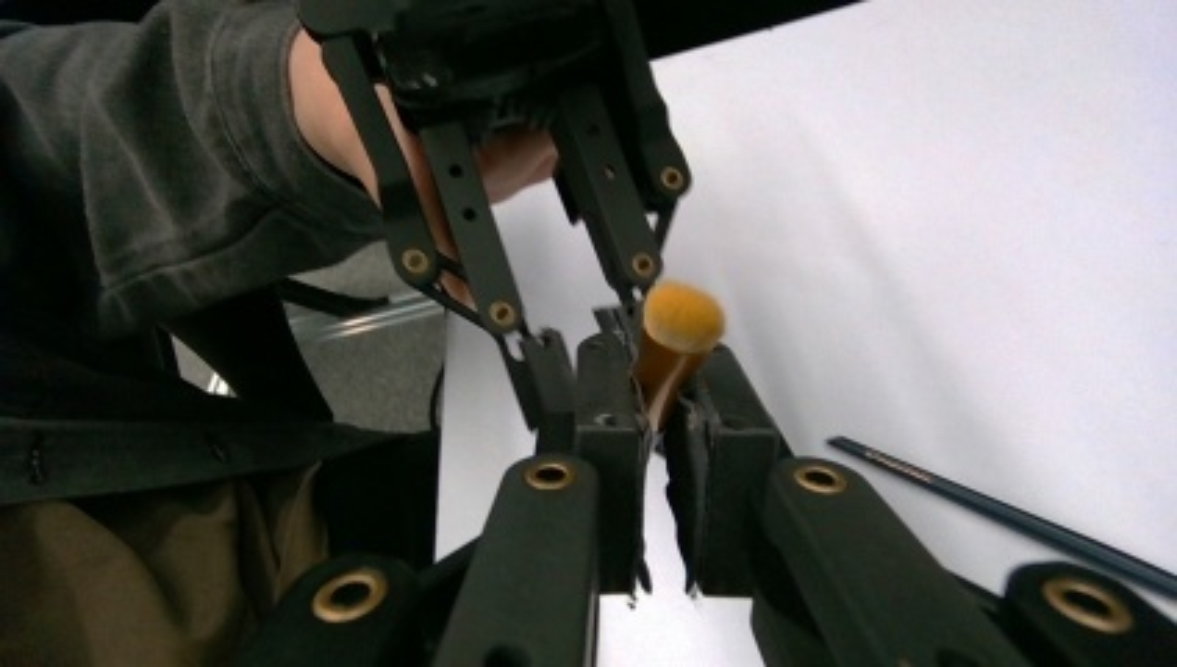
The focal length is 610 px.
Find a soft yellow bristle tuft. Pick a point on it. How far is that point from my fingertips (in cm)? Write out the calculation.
Where the fingertips would meet: at (635, 368), depth ≈ 11.2 cm
Soft yellow bristle tuft: at (684, 312), depth ≈ 8.3 cm
Forward = object depth − fingertip depth = 8.3 − 11.2 = -2.9 cm
Right of the fingertips ≈ 0.4 cm
Down from the fingertips ≈ -0.9 cm
Total distance = √(forward² + right² + down²) = √((-2.9)² + 0.4² + (-0.9)²) = 3.1 cm
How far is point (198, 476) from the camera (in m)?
0.341
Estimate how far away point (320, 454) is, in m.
0.420
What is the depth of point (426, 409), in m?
1.058
